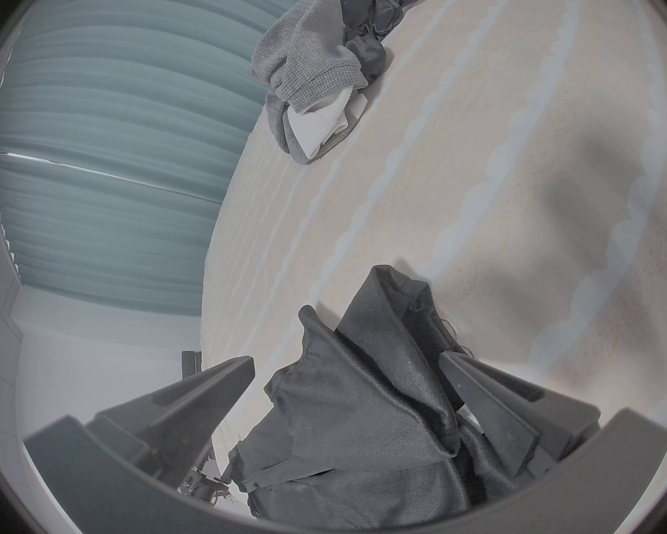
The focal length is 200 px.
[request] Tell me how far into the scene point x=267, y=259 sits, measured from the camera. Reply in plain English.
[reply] Close to 316 mm.
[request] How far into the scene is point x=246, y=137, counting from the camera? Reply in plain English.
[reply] Maybe 1155 mm.
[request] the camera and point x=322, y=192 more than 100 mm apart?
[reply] Yes
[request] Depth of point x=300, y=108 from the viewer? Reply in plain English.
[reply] I'd say 179 mm.
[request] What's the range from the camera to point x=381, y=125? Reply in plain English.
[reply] 162 mm.
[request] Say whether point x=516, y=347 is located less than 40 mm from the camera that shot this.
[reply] No
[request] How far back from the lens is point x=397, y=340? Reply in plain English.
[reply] The camera is 111 mm from point x=397, y=340.
